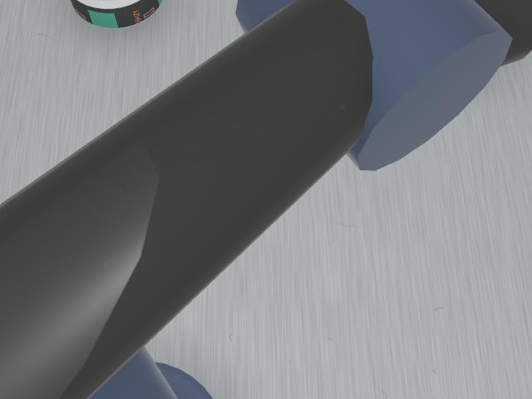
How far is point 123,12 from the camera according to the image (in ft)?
1.80

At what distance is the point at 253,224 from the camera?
0.23 meters

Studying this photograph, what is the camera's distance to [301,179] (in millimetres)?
245

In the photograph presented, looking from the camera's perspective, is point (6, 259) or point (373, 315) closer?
point (6, 259)

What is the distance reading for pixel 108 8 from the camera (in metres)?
0.54

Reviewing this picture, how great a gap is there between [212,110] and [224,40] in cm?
36.1

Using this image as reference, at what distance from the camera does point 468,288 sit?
482mm

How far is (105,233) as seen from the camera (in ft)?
0.64

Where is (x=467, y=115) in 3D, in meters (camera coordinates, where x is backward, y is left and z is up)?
(-0.541, -0.168, 0.070)

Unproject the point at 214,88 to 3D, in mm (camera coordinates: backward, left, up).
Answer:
(-231, 18, 39)

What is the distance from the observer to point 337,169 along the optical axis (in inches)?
20.48

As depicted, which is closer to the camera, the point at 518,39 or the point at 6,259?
the point at 6,259

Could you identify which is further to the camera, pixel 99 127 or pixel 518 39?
pixel 99 127

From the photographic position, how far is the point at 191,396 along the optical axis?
0.42m

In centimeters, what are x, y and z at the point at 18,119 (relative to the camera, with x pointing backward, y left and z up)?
(-53.6, 20.4, 6.6)

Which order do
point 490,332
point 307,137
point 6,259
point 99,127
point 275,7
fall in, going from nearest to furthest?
1. point 6,259
2. point 307,137
3. point 275,7
4. point 490,332
5. point 99,127

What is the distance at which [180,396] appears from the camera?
0.42m

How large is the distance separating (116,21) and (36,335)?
43.0cm

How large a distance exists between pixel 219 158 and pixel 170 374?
24.4cm

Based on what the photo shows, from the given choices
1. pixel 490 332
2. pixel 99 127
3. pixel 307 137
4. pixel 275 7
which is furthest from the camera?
pixel 99 127

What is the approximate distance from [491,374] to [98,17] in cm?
42.3

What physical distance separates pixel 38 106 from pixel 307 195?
9.30 inches

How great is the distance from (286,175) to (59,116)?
355 mm
